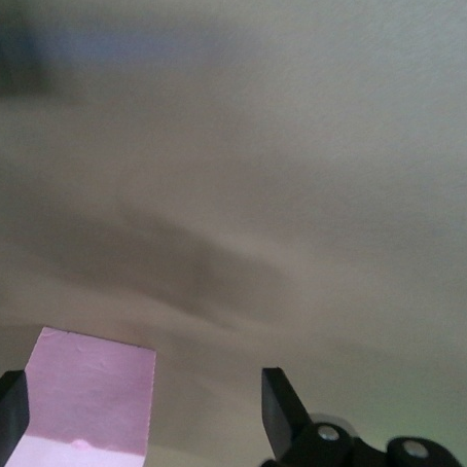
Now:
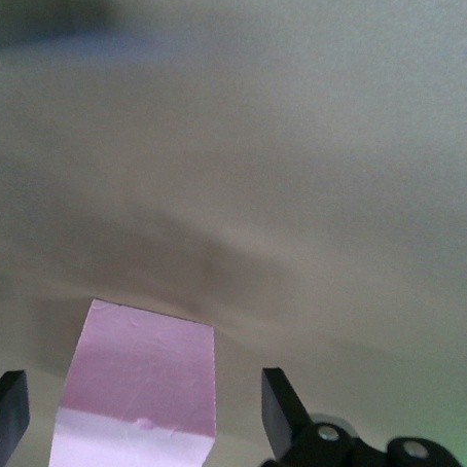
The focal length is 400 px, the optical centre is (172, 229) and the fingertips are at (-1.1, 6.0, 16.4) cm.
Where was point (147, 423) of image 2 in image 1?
[83, 443]
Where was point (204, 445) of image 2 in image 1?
[136, 464]
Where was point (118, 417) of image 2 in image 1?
[56, 438]
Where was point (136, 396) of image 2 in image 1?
[75, 418]
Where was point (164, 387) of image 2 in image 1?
[102, 409]
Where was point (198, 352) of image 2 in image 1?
[138, 376]
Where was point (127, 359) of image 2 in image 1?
[69, 384]
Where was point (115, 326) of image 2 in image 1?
[62, 352]
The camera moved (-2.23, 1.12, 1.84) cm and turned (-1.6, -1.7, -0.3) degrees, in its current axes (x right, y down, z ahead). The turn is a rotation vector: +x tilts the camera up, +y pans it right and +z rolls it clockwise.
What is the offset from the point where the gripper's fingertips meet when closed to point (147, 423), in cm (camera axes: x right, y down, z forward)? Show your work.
Same point in image 1: (83, 443)
Lens distortion: small
With the camera's turn undone = (83, 443) rotated by (1.6, 1.7, 0.3) degrees = (95, 427)
Parallax in x = 95 - 147 = -52 px
Pixels from centre = 95 - 172 = -77 px
Depth = (focal length * move right - pixels from centre * move ahead) / parallax = (400 * (-2.23) - (-77) * 1.84) / (-52) = (-892 - (-141.68)) / (-52) = -750.32 / (-52) = 14.4 cm
Right of the camera = (x - centre x) * depth / focal length = (147 - 172) * 14.4 / 400 = -0.9 cm
Down from the camera = (y - centre y) * depth / focal length = (423 - 229) * 14.4 / 400 = 7.0 cm
Offset = (right, down, depth) - fingertips = (-0.9, 7.0, 14.4) - (-1.1, 6.0, 16.4) = (0.2, 1.0, -2.0) cm
Between the fingers? yes
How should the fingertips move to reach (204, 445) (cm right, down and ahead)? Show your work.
Same point in image 1: (136, 464)
Lens distortion: small
With the camera's turn undone = (136, 464) rotated by (1.6, 1.7, 0.3) degrees = (147, 449)
Parallax in x = 147 - 204 = -57 px
Pixels from centre = 147 - 172 = -25 px
Depth = (focal length * move right - pixels from centre * move ahead) / parallax = (400 * (-2.23) - (-25) * 1.84) / (-57) = (-892 - (-46)) / (-57) = -846 / (-57) = 14.8 cm
Right of the camera = (x - centre x) * depth / focal length = (204 - 172) * 14.8 / 400 = 1.2 cm
Down from the camera = (y - centre y) * depth / focal length = (445 - 229) * 14.8 / 400 = 8.0 cm
Offset = (right, down, depth) - fingertips = (1.2, 8.0, 14.8) - (-1.1, 6.0, 16.4) = (2.3, 2.0, -1.6) cm
Between the fingers? no
